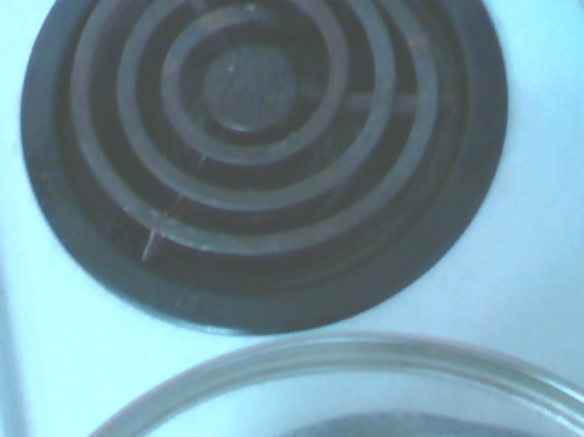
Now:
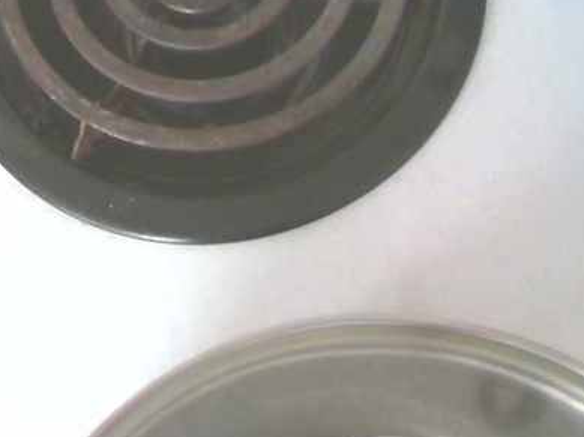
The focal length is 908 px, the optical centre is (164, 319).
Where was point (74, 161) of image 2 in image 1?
[144, 263]
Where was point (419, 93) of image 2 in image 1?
[450, 198]
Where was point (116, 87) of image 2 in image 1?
[180, 198]
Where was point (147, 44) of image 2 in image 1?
[207, 160]
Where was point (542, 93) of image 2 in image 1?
[560, 196]
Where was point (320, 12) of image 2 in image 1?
[359, 128]
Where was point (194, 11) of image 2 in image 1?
[248, 129]
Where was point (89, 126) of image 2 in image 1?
[158, 234]
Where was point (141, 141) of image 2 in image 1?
[205, 247]
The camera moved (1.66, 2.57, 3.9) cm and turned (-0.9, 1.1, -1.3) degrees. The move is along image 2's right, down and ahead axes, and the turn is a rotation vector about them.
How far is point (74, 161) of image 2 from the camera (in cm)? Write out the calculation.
In image 1: (144, 263)
Lens distortion: small
Corrected for the turn = (144, 263) rotated by (0.9, -1.1, 1.3) degrees = (128, 248)
Disparity in y = 248 − 161 = 87 px
Pixels from centre = 248 − 319 = -71 px
Depth = (focal length × move down − pixels from centre × move ahead) ÷ disparity = (908 × 2.57 − (-71) × 3.9) ÷ 87 = (2333.56 − (-276.9)) ÷ 87 = 2610.46 ÷ 87 = 30.0 cm
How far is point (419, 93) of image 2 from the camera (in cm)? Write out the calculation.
In image 1: (450, 198)
Lens distortion: small
Corrected for the turn = (450, 198) rotated by (0.9, -1.1, 1.3) degrees = (434, 191)
Disparity in y = 191 − 93 = 98 px
Pixels from centre = 191 − 319 = -128 px
Depth = (focal length × move down − pixels from centre × move ahead) ÷ disparity = (908 × 2.57 − (-128) × 3.9) ÷ 98 = (2333.56 − (-499.2)) ÷ 98 = 2832.76 ÷ 98 = 28.9 cm
